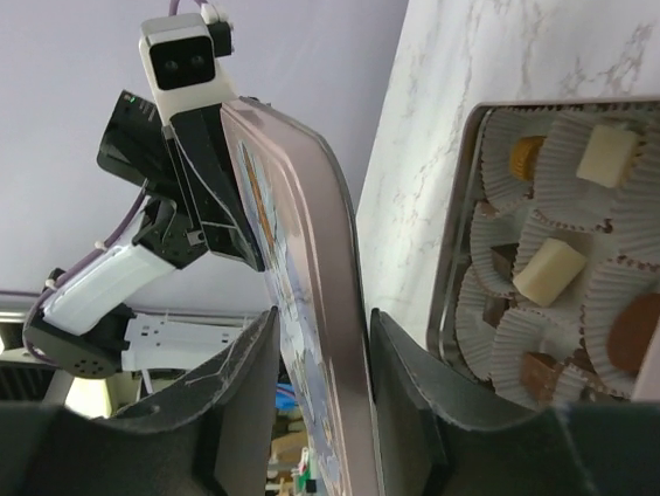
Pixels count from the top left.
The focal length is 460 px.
Input: Does the spot at (x=9, y=54) lie farther from the camera than the spot at (x=194, y=225)? (yes/no)
Output: yes
Input: What is the distance between the camera and the spot at (x=590, y=398)? Give it in mm. Roughly is fine. Answer in a sentence.
Output: Seen from the camera, the spot at (x=590, y=398) lies at a depth of 223 millimeters.
Input: Report the depth value at the spot at (x=202, y=355). Give it in mm. Roughly is fine. Tell me briefly.
Output: The spot at (x=202, y=355) sits 610 millimeters from the camera.
Input: Please tell me the depth of the spot at (x=116, y=43) as seen from the camera. Give it in mm. Roughly is fine. Answer in a sentence.
Output: In this image, the depth of the spot at (x=116, y=43) is roughly 667 millimeters.
Input: Give me the depth of the spot at (x=158, y=228). Give it in mm. Roughly is fine. Answer in a sentence.
Output: The camera sees the spot at (x=158, y=228) at a depth of 435 millimeters.
Input: depth of the spot at (x=534, y=183)
Give it in mm. Roughly is fine. Answer in a sentence.
Output: From the lens, the spot at (x=534, y=183) is about 264 millimeters away.
Input: If I drew a straight line from the spot at (x=158, y=228) to the spot at (x=534, y=183), how long would it be? Give it in mm. Roughly is fine. Answer in a sentence.
Output: In the real scene, the spot at (x=158, y=228) and the spot at (x=534, y=183) are separated by 330 millimeters, point to point.
